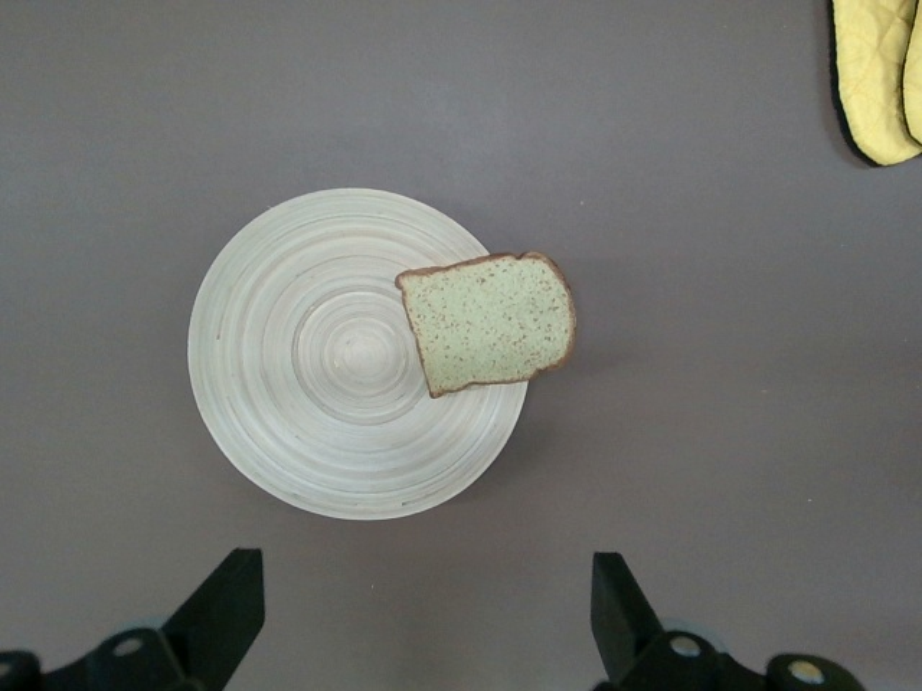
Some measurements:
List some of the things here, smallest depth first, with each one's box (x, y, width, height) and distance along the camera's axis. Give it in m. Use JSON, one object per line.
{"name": "yellow oven mitt", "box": [833, 0, 89, 166], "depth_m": 0.471}
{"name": "bread slice", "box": [396, 252, 180, 147], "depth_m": 0.473}
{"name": "white round plate", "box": [189, 189, 338, 331], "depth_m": 0.522}

